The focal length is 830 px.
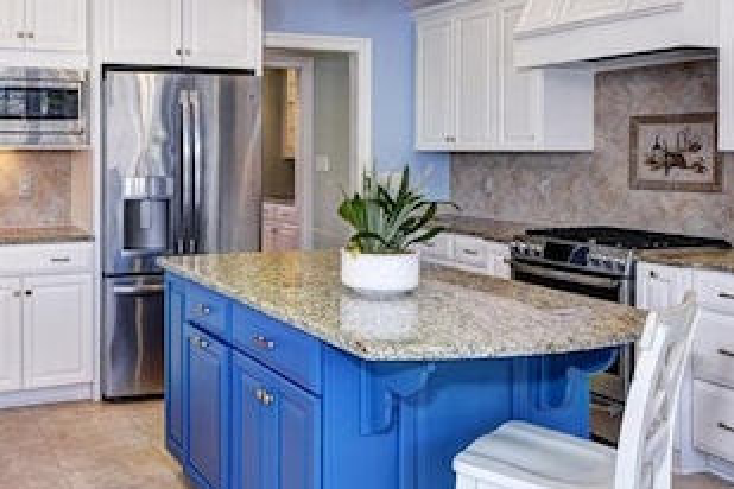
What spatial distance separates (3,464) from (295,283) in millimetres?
1698

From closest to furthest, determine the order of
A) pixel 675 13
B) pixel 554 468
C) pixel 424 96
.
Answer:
pixel 554 468 → pixel 675 13 → pixel 424 96

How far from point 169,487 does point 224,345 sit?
0.85 metres

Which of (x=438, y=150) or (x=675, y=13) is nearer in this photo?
(x=675, y=13)

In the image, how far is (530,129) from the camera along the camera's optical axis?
495 centimetres

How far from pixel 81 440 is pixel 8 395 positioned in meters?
0.69

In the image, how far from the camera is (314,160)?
21.4 ft

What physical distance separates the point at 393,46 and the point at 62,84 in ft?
7.77

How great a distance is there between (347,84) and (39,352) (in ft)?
10.6

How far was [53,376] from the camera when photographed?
13.9ft

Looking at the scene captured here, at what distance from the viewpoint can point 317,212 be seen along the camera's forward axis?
6595mm

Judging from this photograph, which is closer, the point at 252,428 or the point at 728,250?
the point at 252,428

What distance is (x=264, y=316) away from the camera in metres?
2.50

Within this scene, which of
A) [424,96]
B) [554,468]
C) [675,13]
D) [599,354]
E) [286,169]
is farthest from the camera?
[286,169]

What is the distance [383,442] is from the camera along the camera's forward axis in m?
2.27

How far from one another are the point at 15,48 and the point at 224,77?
1.13 m

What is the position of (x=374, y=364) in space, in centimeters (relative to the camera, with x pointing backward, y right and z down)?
(-213, 1, 30)

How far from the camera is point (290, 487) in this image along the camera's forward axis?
2370 mm

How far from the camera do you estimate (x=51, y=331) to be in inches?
166

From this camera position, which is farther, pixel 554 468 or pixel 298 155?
pixel 298 155

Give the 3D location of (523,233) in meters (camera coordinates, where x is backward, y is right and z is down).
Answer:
(-4.59, 0.80, -0.06)

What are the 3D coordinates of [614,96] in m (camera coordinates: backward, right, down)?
(-4.85, 1.33, -0.83)

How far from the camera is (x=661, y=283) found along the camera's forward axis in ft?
12.4
